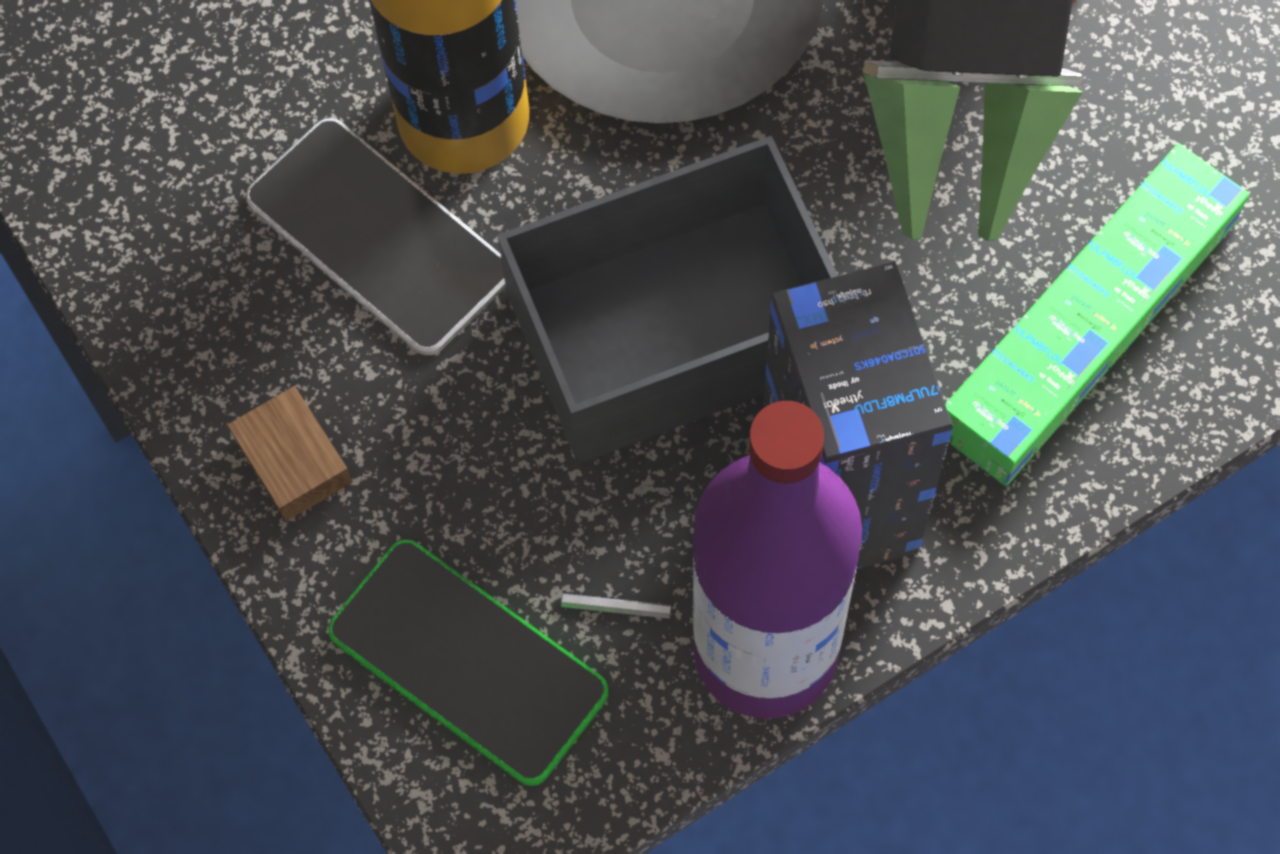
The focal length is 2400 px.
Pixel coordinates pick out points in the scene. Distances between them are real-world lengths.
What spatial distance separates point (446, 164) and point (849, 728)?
3.204 ft

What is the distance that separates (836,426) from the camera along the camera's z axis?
43.59 inches

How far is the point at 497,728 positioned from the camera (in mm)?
1235

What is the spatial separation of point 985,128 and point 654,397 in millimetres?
232

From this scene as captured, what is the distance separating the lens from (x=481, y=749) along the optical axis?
123.2 centimetres

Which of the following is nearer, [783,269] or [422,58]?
[422,58]

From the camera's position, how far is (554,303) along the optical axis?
1.330 m

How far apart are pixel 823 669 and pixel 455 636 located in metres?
0.197

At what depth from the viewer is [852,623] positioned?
1.261m

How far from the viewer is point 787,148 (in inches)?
53.82

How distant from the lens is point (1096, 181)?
135.5 centimetres

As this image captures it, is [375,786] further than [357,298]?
No

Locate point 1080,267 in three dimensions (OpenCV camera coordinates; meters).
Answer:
(0.238, -0.086, 1.295)

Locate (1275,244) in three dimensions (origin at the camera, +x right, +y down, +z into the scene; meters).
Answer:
(0.354, -0.102, 1.338)

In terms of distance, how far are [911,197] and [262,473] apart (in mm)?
390

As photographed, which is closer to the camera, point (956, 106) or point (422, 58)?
point (422, 58)

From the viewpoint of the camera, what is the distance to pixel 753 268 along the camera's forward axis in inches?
52.59
